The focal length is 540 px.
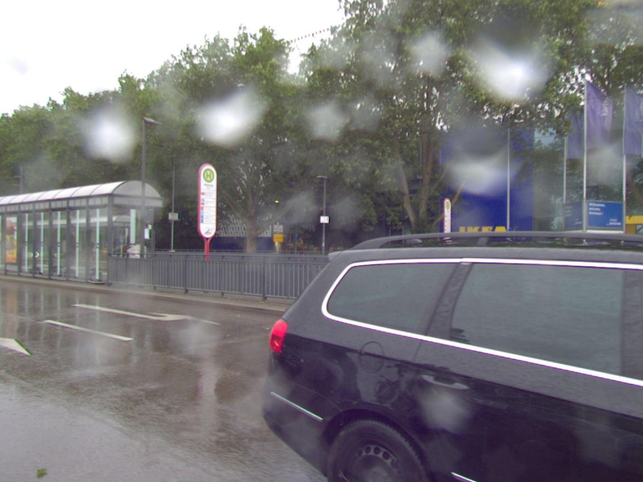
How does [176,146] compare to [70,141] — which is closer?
[176,146]

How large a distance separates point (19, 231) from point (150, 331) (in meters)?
9.59

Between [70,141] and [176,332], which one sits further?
[70,141]

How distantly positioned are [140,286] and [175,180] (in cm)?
4368

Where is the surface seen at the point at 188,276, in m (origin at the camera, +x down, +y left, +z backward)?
(0.84, 3.23, -13.22)

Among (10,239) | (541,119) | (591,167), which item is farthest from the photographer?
(591,167)

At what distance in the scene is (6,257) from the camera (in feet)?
69.9

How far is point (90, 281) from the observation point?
17.5 meters

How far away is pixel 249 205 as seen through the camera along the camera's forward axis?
49.2m

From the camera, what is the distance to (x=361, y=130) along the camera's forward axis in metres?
33.1

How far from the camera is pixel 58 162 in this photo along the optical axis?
54392 millimetres

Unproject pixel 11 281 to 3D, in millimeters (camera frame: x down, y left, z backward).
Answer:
(1380, 10947, -19220)

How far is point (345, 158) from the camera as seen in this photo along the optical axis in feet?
114

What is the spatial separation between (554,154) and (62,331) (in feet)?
117

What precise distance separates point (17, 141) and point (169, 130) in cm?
2577

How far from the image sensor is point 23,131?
6306cm

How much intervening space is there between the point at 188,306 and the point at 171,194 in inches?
1742

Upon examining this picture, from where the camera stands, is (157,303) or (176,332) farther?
(176,332)

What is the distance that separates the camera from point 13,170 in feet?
204

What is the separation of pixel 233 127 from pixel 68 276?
23.7 m

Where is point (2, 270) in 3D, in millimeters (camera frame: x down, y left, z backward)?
(1144, 12503, -21373)

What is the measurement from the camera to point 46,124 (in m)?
57.9

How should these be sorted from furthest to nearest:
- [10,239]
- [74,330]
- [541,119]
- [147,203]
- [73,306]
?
1. [541,119]
2. [10,239]
3. [147,203]
4. [73,306]
5. [74,330]
